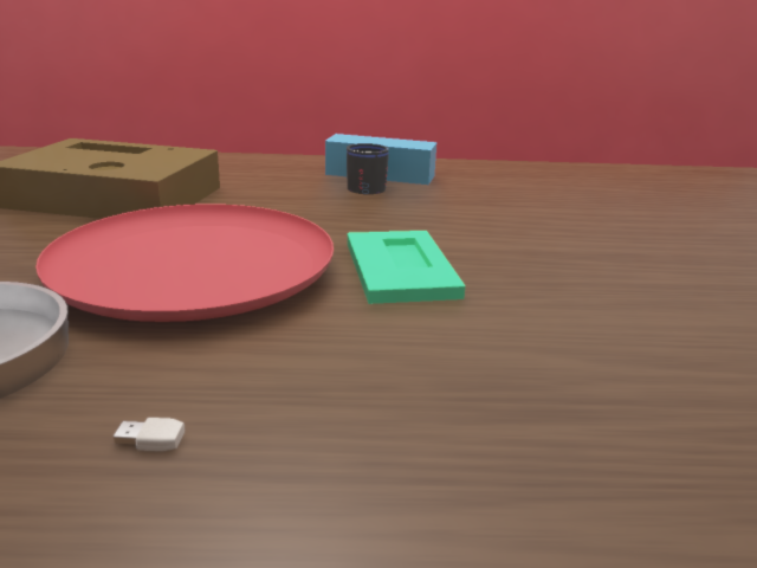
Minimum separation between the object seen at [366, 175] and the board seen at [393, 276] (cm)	14.8
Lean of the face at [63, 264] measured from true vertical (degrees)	62
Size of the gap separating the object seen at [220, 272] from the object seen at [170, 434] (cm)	9.3
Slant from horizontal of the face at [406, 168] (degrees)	90
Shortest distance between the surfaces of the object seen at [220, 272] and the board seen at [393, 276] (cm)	2.0
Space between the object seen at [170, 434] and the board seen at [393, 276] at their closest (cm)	17.7
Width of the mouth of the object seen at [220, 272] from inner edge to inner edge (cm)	21.5
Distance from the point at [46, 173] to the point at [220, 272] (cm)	23.8
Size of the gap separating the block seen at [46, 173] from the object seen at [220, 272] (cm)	1.0
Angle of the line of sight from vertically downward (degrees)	65
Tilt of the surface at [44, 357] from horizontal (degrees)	83
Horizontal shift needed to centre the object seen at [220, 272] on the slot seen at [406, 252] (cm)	16.9
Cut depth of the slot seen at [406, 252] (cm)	0.7
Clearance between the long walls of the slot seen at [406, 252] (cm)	2.9
